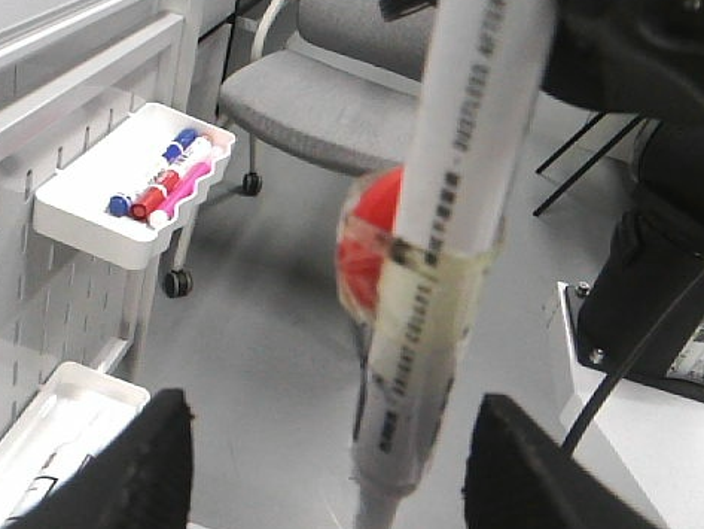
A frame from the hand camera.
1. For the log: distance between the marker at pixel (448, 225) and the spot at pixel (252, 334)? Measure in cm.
roughly 144.9 centimetres
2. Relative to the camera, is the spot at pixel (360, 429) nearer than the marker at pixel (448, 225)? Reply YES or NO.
NO
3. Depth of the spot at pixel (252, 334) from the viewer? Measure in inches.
roughly 60.0 inches
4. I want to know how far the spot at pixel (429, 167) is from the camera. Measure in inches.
roughly 3.8 inches
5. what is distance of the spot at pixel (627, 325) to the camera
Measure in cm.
roughly 43.4 centimetres
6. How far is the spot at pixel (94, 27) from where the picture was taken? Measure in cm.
roughly 48.1 centimetres
